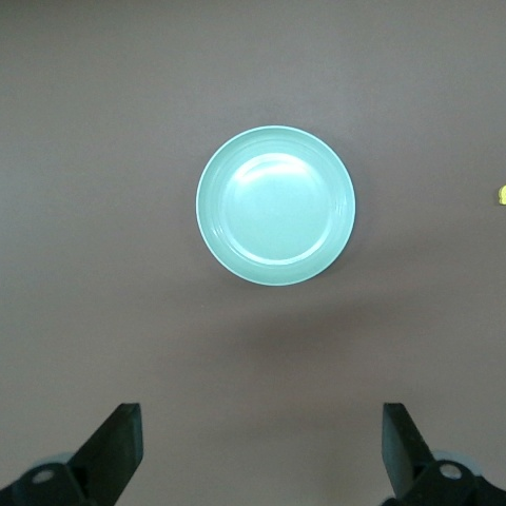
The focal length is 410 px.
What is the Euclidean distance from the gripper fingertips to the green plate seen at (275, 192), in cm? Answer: Approximately 39 cm.
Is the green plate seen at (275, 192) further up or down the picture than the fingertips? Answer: Up.
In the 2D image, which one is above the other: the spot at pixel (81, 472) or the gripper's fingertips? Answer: The gripper's fingertips.
